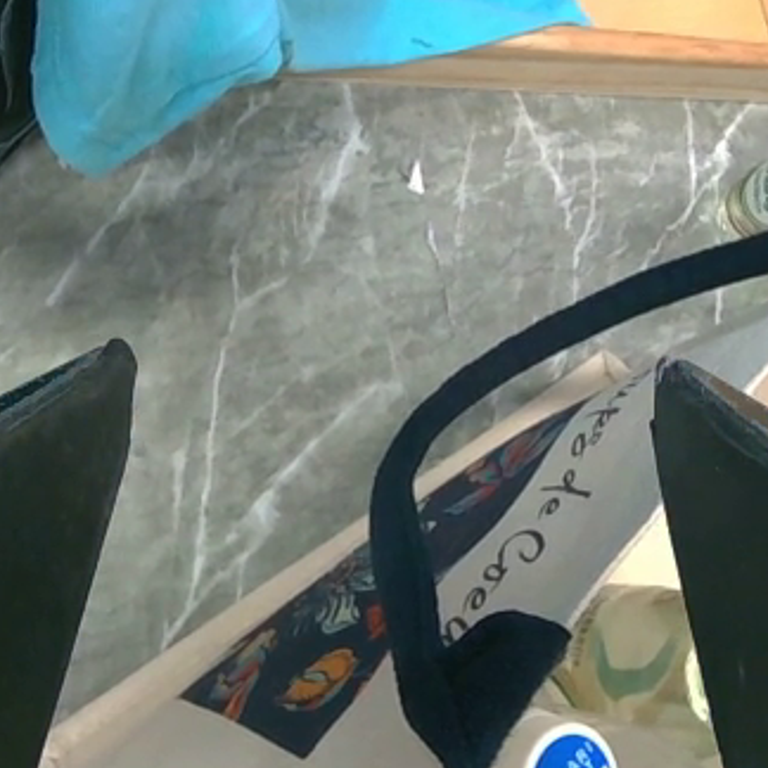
For the fingers to line up with the bag strap, the hand should shift 0.5 inches right.
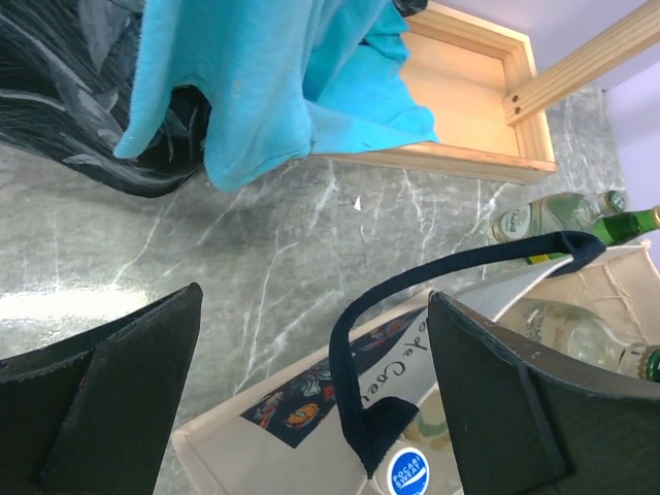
For the fingers to line up with the bag strap, the hand should shift 1.0 inches right.
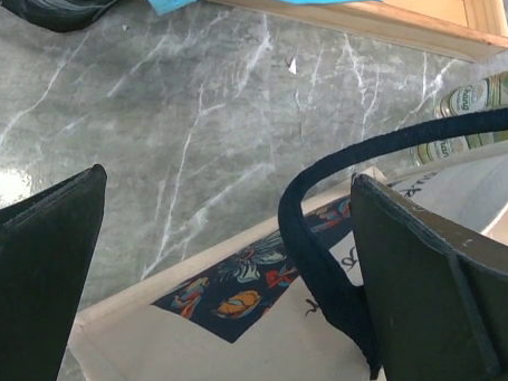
For the fingers to line up with the canvas bag at [236, 324], the hand should shift 0.1 inches right.
